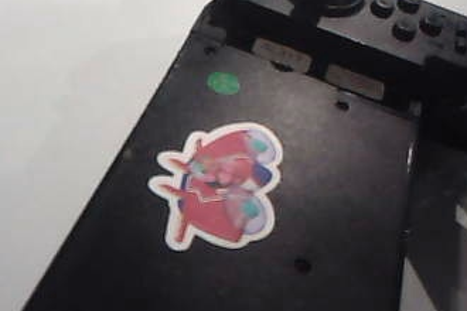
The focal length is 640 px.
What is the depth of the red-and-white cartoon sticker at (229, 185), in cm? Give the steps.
True size ~ 3.5 cm
Endpoints: (150, 188), (276, 184)
Size in pixels = sqrt((276 - 150)**2 + (188 - 184)**2) = 126 px
Depth = focal length * true size / size in pixels = 640 * 3.5 / 126 = 17.8 cm
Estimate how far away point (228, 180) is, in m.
0.170
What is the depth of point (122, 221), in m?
0.153
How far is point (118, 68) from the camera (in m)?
0.229
